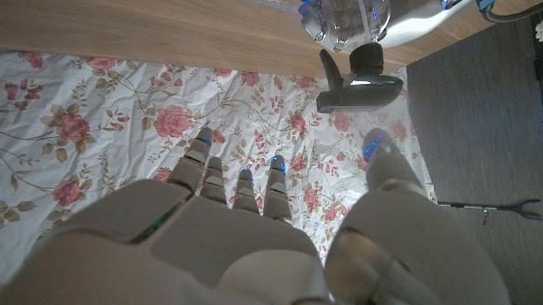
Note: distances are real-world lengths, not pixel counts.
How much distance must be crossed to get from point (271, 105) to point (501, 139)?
5.013ft

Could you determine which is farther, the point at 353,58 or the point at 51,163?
the point at 51,163

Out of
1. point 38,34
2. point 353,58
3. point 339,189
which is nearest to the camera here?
point 353,58

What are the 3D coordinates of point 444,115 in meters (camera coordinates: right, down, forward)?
(1.257, -0.248, 1.460)

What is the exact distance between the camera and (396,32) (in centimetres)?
23.4

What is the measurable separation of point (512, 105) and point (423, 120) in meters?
0.454

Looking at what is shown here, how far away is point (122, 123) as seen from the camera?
0.480 metres

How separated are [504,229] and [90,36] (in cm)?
210.4

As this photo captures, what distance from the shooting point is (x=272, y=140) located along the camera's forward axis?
637 millimetres

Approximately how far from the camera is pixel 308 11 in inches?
9.10

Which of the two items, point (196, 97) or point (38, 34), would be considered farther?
point (196, 97)

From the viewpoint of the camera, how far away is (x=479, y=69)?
4.227ft

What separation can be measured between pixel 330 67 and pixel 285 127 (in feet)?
1.489

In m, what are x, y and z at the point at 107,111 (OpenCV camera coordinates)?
(-0.369, -0.084, 0.466)

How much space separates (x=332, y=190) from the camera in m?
0.695

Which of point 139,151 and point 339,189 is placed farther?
point 339,189

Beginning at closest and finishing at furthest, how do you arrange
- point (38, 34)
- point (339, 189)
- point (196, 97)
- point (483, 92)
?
point (38, 34)
point (196, 97)
point (339, 189)
point (483, 92)

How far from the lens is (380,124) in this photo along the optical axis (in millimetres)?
859

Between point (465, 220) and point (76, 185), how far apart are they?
2.068 meters

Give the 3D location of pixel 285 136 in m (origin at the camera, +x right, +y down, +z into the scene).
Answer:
(0.048, -0.046, 0.657)

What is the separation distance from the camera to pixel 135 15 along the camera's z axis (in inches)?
14.61

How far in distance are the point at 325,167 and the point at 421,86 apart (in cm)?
140.8

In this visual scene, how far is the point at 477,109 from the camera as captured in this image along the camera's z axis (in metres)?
1.310
